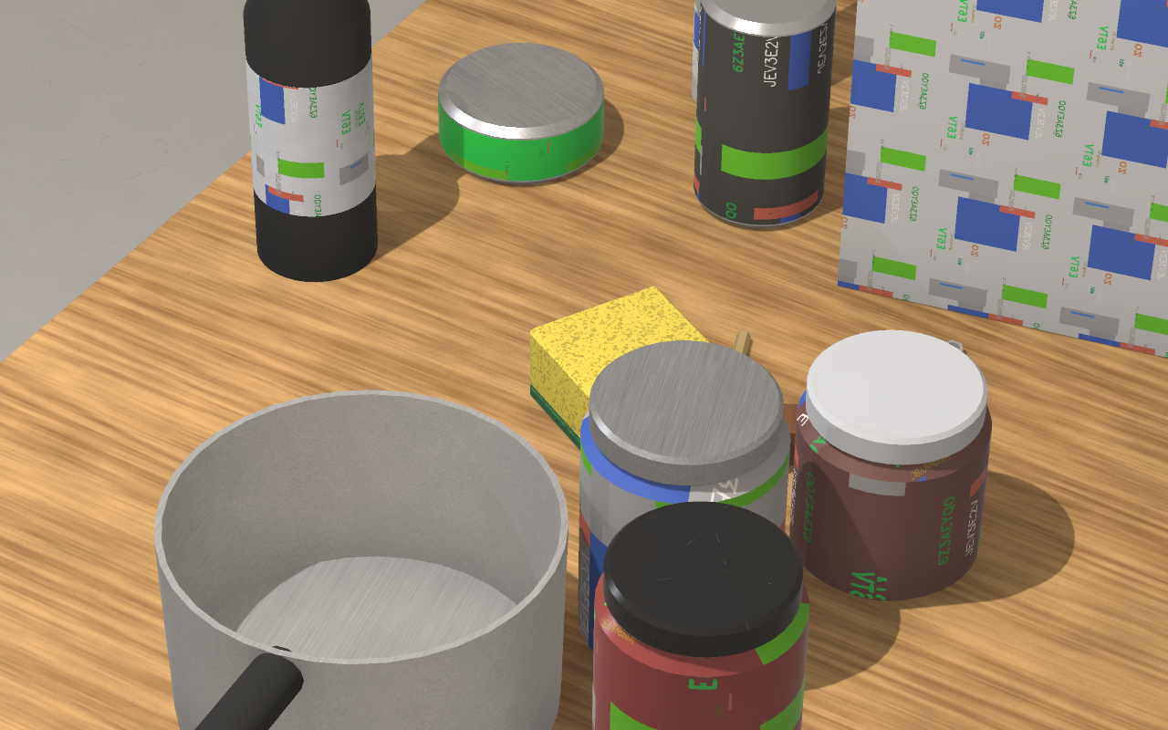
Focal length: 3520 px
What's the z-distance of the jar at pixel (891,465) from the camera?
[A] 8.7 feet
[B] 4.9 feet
B
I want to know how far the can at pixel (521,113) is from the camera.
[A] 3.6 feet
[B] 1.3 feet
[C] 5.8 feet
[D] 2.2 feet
C
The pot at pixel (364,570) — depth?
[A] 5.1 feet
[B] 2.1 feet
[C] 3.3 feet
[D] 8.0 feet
A
